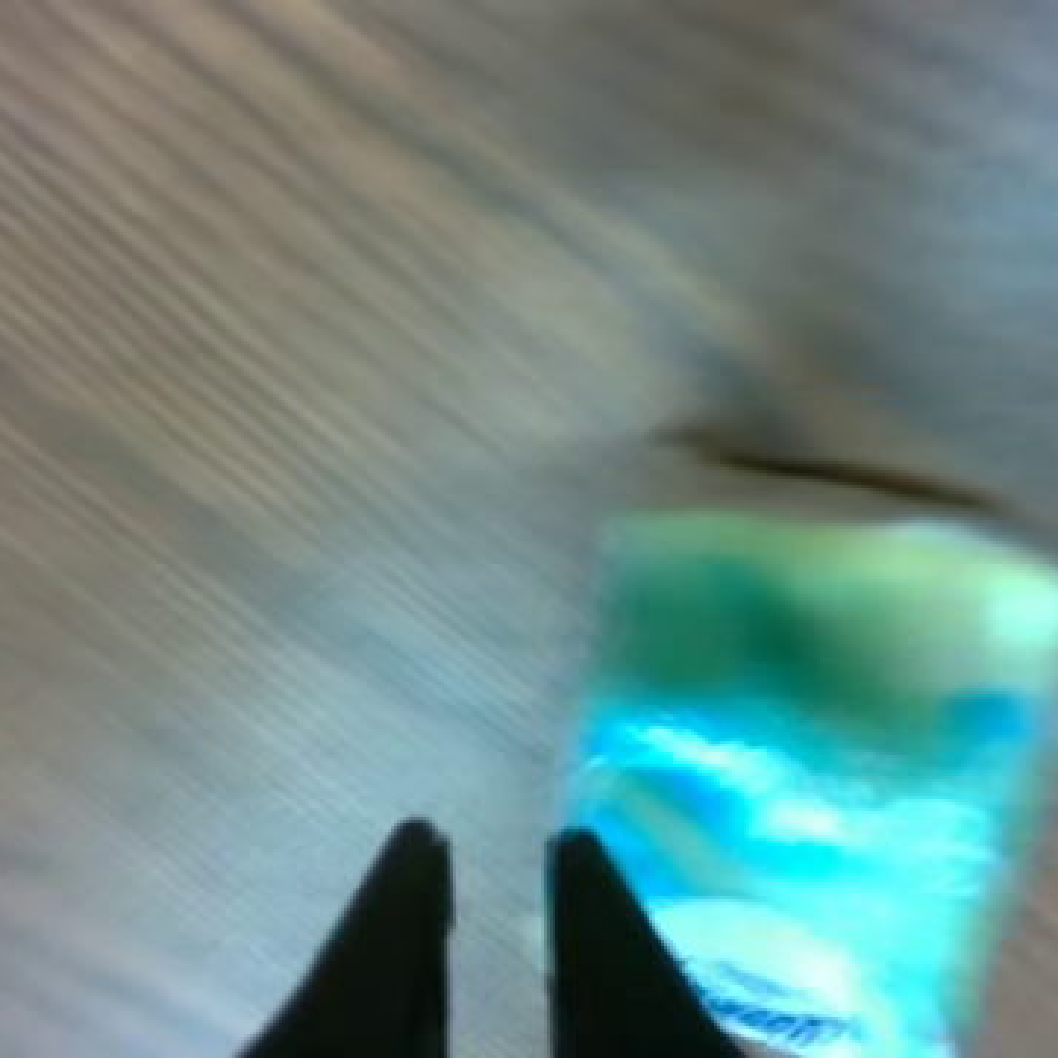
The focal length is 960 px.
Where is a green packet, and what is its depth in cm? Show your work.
Position in the image: (841, 662)
Edges: (576, 742), (1041, 813)
Apparent span = √((1041 - 576)² + (813 - 742)²) = 470 px
Real span ≈ 6.6 cm
Distance from the camera = focal length × real span / apparent span = 960 × 6.6 / 470 = 13.5 cm
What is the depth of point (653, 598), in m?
0.136
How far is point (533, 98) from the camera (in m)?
0.121
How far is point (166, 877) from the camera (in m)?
0.179
